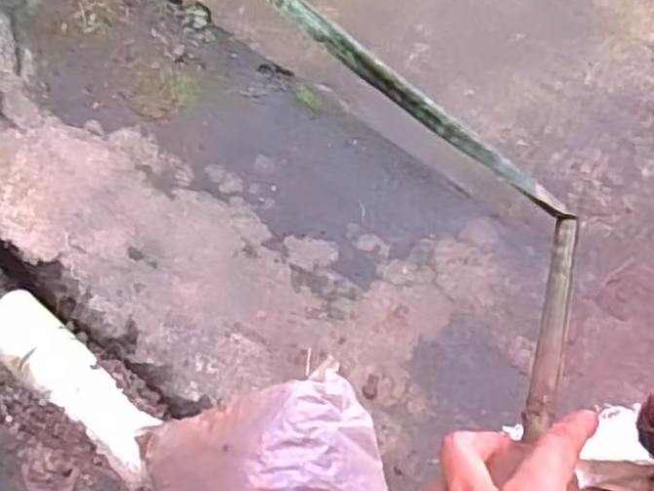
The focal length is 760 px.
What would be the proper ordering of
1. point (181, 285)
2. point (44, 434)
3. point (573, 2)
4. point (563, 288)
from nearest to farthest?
point (563, 288) → point (44, 434) → point (181, 285) → point (573, 2)

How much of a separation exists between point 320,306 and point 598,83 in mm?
553

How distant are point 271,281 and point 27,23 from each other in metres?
0.554

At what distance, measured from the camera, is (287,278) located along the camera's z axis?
906mm

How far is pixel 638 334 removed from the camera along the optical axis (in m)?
0.914

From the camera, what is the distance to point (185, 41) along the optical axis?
109.3 cm

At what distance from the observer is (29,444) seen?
2.636 ft

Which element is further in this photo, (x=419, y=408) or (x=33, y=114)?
(x=33, y=114)

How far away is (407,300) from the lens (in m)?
0.906

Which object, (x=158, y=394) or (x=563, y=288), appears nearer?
(x=563, y=288)

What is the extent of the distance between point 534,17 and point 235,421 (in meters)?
0.816

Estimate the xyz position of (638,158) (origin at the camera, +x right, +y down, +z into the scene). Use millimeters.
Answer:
(414, -116, 1054)

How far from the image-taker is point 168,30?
1.106 m

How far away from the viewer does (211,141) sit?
1.000m

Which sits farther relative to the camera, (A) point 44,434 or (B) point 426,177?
(B) point 426,177

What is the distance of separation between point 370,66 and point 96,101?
0.698 m

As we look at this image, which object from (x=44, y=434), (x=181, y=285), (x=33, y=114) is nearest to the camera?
(x=44, y=434)

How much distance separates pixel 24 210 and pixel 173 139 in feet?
0.700

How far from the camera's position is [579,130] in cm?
107.3

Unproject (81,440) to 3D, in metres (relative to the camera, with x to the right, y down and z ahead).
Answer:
(-0.270, 0.214, 0.817)

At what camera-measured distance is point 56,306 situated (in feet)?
2.904

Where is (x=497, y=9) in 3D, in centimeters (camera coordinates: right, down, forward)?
(25.9, -36.3, 118.4)

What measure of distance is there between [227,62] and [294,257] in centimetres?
33.7
